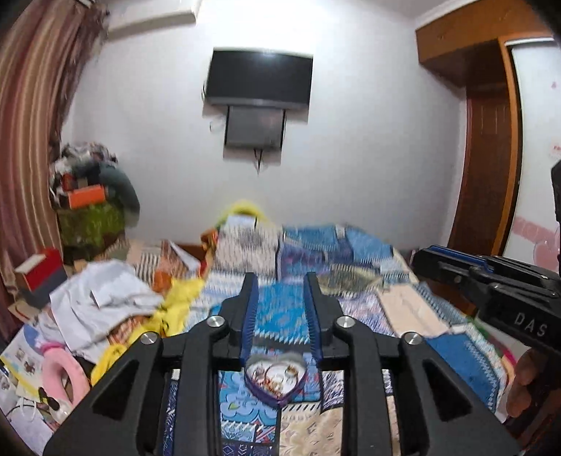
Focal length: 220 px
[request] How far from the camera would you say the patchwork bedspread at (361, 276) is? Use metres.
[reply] Approx. 0.69 m.
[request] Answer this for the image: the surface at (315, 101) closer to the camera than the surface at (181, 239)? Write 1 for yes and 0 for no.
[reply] 1
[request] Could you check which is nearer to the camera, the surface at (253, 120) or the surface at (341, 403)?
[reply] The surface at (341, 403).
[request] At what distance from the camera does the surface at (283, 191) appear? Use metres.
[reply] Approx. 1.64 m.
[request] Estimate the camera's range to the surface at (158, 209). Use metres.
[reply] Approx. 1.56 m.
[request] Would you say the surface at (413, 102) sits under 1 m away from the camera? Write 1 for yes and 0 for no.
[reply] 0
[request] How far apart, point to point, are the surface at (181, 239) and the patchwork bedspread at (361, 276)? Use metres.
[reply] Approx. 1.43 m.
